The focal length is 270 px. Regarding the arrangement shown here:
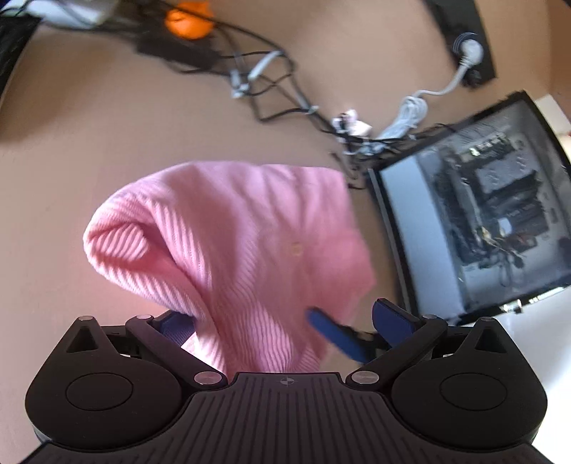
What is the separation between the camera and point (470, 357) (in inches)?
2.42

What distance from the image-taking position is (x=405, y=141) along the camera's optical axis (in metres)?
0.50

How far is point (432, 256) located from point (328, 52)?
1.234ft

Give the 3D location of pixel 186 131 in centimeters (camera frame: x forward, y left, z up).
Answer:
(23.9, 9.8, 10.4)

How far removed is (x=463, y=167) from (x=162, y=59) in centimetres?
50.7

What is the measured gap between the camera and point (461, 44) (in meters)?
0.27

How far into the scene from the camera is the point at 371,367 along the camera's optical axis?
0.07 metres

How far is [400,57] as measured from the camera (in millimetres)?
342

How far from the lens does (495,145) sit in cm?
35.3

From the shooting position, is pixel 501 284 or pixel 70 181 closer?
pixel 70 181

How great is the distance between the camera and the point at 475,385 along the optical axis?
49 millimetres

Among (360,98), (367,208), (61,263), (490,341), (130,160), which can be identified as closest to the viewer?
(490,341)

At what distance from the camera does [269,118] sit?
0.35 m

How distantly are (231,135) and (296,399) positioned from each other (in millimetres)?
285

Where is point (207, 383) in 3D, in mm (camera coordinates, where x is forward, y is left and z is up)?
(59, 20, -37)

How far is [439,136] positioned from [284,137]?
0.30 meters

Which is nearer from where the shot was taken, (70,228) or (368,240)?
(70,228)

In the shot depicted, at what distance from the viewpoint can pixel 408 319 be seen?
0.10 m

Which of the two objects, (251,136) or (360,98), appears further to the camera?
(360,98)

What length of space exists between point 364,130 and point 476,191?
0.790 feet

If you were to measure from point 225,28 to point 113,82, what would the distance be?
0.17 metres

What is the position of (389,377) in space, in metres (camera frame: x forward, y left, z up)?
(0.061, -0.028, -0.037)

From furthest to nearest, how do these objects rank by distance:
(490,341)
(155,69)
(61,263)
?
(155,69), (61,263), (490,341)
